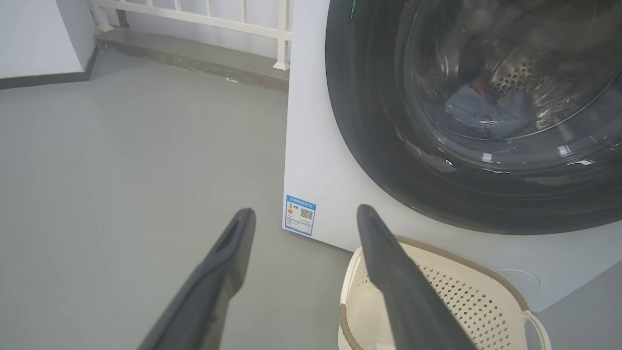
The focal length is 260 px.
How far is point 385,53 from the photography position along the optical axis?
0.995 ft

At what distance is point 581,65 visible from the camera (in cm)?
28.2

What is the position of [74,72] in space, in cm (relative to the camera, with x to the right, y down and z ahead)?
(-95.8, -41.5, 98.7)

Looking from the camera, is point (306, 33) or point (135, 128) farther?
point (135, 128)

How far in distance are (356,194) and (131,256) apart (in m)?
0.470

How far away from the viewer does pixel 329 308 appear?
19.13 inches

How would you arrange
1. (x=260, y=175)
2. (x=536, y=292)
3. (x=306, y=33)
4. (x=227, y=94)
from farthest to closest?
1. (x=227, y=94)
2. (x=260, y=175)
3. (x=536, y=292)
4. (x=306, y=33)

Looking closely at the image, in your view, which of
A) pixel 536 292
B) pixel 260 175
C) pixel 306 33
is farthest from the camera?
pixel 260 175

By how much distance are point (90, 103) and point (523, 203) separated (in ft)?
4.106

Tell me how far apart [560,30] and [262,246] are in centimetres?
59.2

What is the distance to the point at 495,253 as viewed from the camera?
0.434 m

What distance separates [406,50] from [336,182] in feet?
0.775

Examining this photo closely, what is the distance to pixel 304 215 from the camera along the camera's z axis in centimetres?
54.3

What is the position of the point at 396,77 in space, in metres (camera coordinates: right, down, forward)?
(0.112, -0.127, 0.328)

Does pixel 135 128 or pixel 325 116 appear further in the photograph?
pixel 135 128

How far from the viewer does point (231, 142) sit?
2.697 feet

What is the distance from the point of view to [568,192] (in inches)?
11.96

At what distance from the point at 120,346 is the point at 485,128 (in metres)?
0.661

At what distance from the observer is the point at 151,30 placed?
1.177 metres

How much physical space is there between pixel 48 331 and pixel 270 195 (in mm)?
475

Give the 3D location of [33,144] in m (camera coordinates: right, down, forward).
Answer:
(-0.836, -0.093, 0.730)

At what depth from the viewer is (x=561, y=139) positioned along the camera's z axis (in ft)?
1.085

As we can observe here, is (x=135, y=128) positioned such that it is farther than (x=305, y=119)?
Yes
